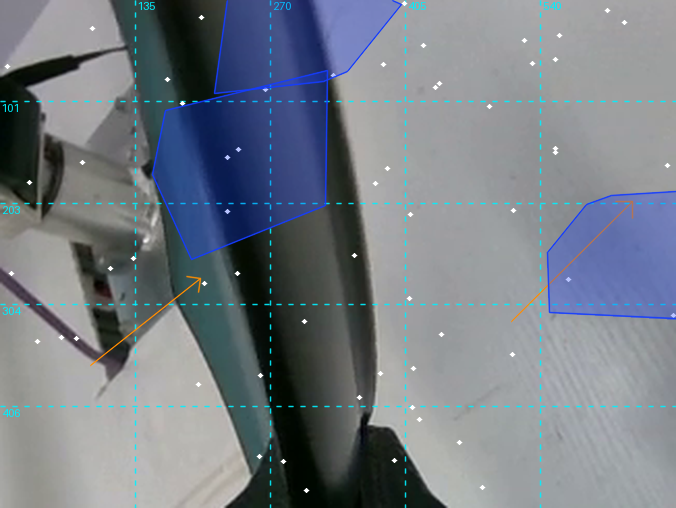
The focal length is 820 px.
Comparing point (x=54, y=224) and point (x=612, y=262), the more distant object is point (x=54, y=224).
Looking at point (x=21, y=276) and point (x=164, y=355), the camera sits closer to point (x=164, y=355).
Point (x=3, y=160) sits 50 cm from the camera.
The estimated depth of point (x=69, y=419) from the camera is 61 cm.
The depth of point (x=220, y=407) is 50 cm.
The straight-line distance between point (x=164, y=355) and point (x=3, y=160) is 16 cm.
